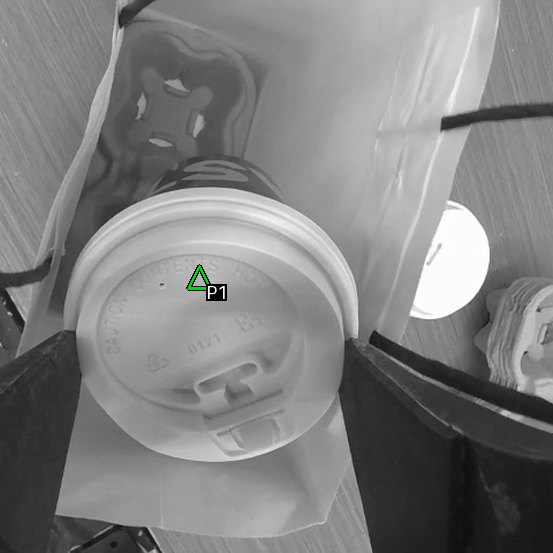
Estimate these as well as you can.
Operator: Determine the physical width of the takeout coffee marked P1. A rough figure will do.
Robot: To fit around the takeout coffee marked P1, the fingers should spread 8 cm.
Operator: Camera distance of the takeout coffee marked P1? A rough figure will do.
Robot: The takeout coffee marked P1 has a depth from the camera of 13 cm.
